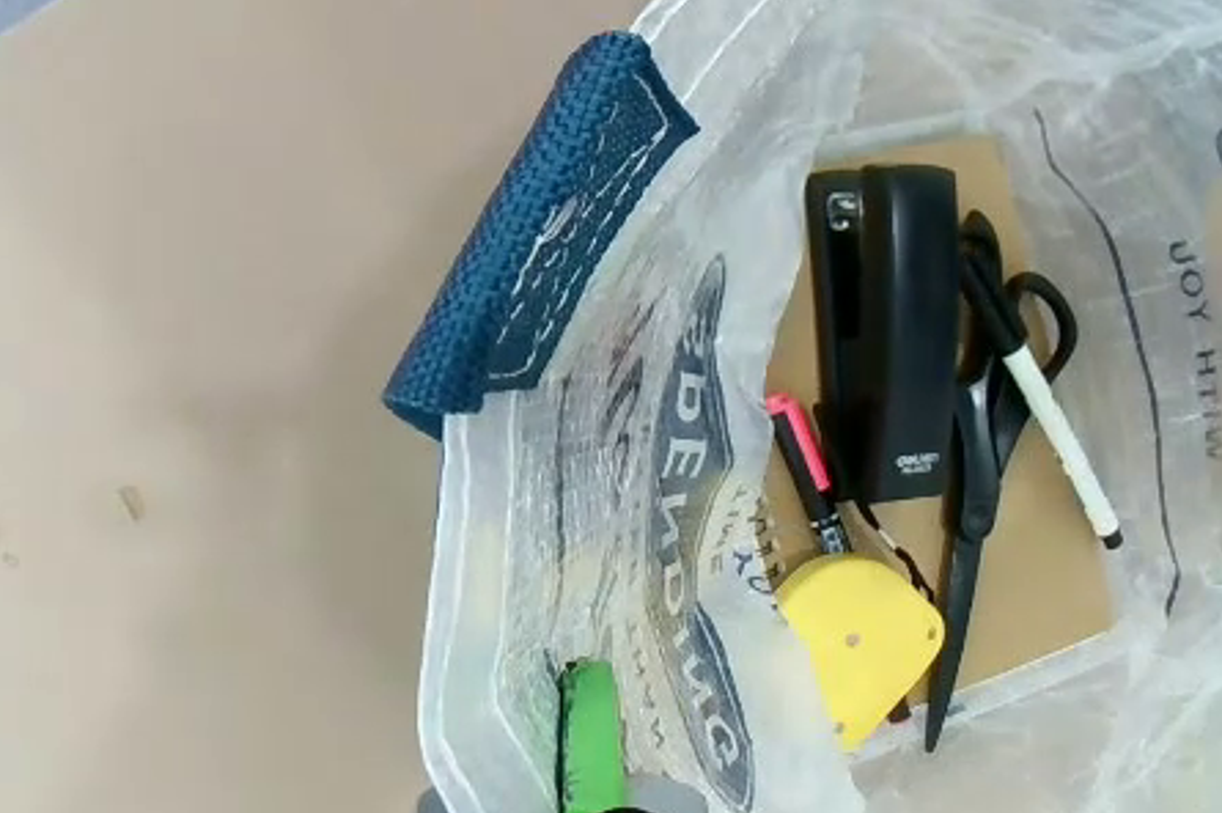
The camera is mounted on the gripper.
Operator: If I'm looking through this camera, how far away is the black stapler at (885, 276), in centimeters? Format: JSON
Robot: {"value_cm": 29.6}
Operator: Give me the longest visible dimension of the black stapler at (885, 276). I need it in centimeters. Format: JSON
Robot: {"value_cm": 10.7}
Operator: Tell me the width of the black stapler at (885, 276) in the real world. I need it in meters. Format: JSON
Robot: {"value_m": 0.045}
